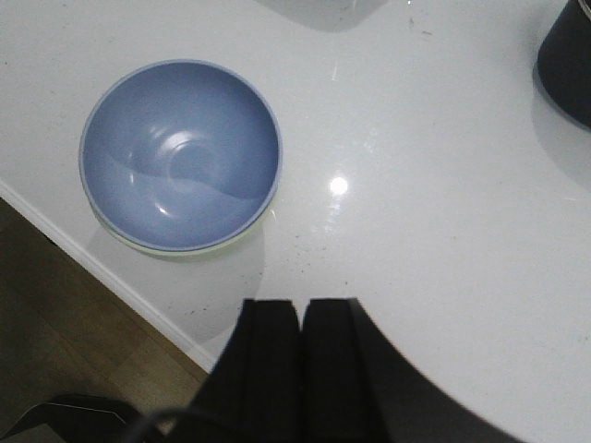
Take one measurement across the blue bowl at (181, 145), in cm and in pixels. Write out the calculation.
Actual span ≈ 13.4 cm
Opposite edges: (81, 170), (280, 142)
Apparent span = √((280 − 81)² + (170 − 142)²) = 201 px
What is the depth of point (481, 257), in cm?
36.8
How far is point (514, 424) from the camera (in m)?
0.310
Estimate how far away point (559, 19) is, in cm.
44.1
